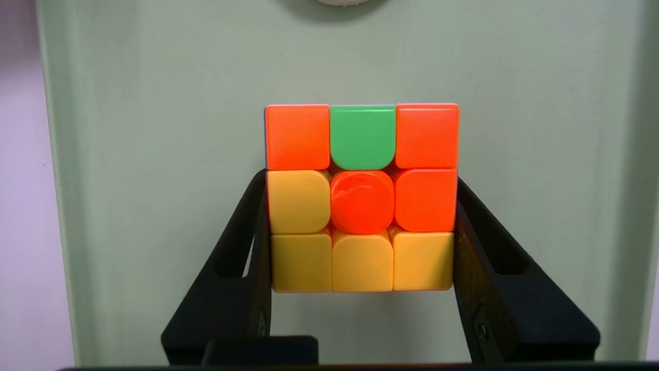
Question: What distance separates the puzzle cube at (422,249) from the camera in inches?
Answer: 4.2 in

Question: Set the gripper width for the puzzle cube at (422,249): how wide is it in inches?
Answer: 0.8 in

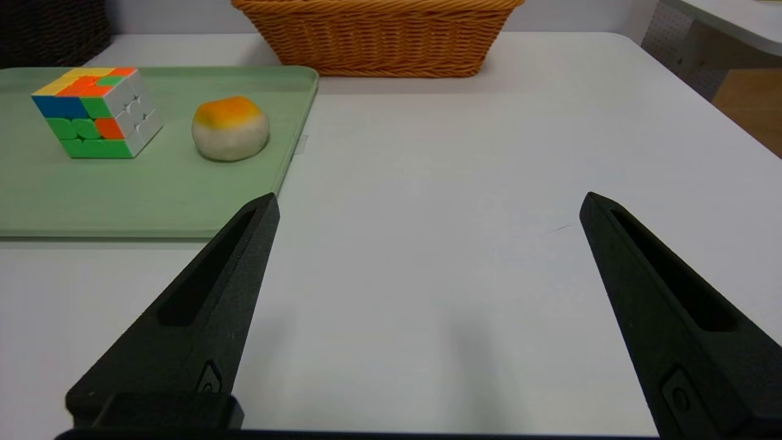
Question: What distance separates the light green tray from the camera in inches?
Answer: 11.7 in

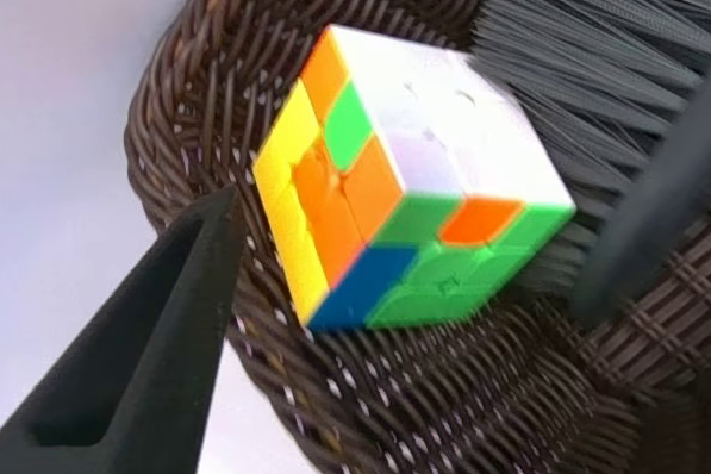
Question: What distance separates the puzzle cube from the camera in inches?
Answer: 6.6 in

